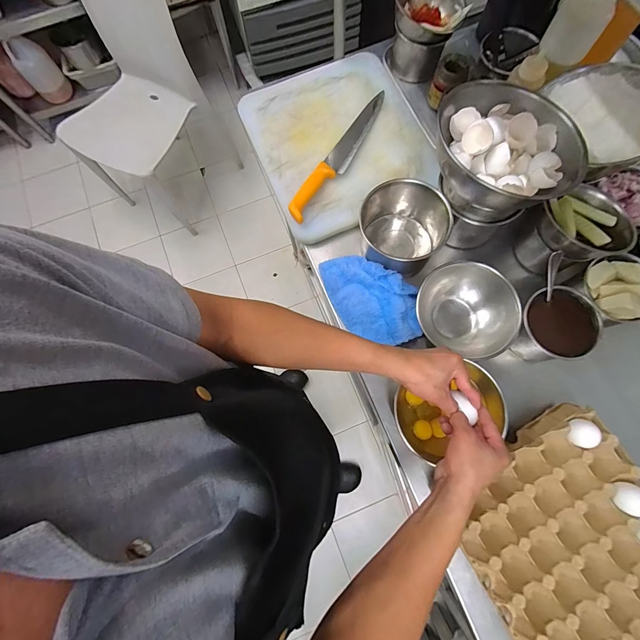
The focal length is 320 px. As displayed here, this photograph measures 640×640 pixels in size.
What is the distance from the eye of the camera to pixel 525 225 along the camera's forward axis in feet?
2.10

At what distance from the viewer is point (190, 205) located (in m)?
1.66

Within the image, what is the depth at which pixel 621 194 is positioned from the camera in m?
0.58

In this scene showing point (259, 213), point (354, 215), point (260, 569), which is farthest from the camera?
point (259, 213)

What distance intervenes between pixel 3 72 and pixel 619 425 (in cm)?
277.0

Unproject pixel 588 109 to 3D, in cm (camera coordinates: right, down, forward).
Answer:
(46.9, -36.7, 56.5)

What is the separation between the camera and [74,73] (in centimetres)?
166.5

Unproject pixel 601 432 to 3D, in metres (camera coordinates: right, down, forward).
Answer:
(0.415, 0.166, 0.477)

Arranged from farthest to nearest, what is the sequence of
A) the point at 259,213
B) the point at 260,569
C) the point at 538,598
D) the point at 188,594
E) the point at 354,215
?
1. the point at 259,213
2. the point at 354,215
3. the point at 538,598
4. the point at 260,569
5. the point at 188,594

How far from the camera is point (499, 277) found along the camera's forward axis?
52.7 centimetres

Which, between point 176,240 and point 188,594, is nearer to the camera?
point 188,594

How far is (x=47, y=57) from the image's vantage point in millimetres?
1606

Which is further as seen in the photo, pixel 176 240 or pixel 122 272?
pixel 176 240

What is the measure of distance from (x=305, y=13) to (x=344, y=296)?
1.48m

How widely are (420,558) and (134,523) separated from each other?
0.30 metres

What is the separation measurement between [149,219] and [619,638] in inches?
79.83

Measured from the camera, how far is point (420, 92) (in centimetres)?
74.0

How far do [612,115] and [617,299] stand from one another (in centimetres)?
31.3

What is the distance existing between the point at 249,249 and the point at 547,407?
1.34 metres

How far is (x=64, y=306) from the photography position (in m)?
0.19

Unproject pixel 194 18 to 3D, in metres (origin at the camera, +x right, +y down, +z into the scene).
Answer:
(-0.726, -1.738, 1.868)

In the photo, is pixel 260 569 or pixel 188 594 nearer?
pixel 188 594

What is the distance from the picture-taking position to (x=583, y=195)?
54.9 centimetres
